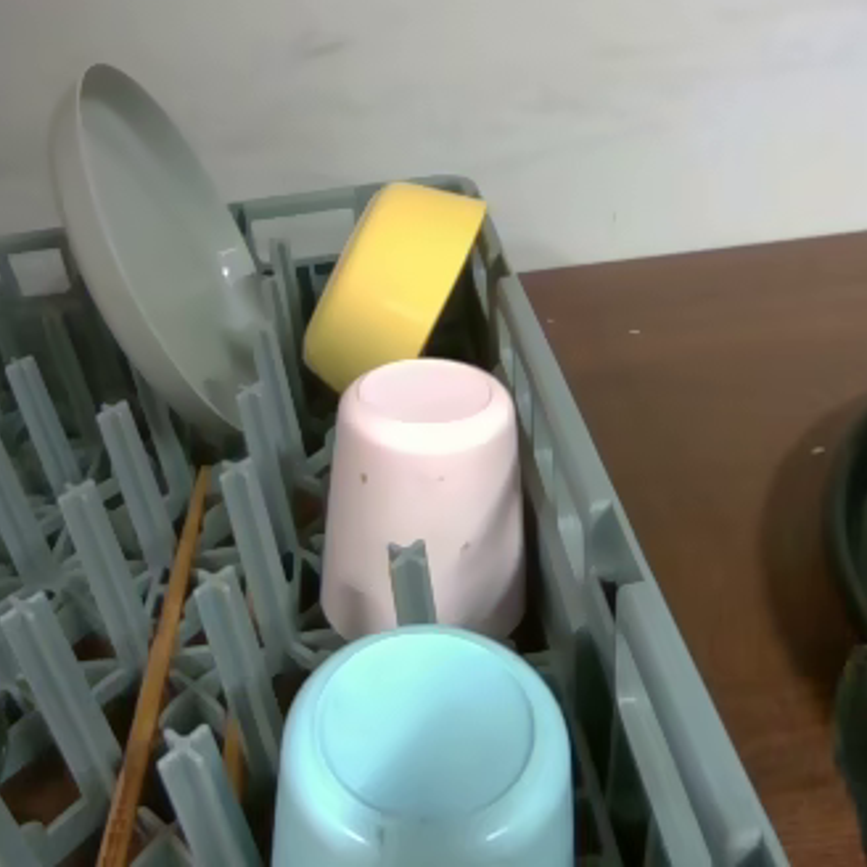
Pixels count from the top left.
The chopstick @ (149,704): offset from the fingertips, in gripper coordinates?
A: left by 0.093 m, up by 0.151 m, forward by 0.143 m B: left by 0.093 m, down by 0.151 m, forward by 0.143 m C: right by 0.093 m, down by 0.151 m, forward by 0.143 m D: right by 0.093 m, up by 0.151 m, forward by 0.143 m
B: left by 0.093 m, down by 0.151 m, forward by 0.143 m
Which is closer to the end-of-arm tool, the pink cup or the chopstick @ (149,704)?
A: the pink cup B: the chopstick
A: the pink cup
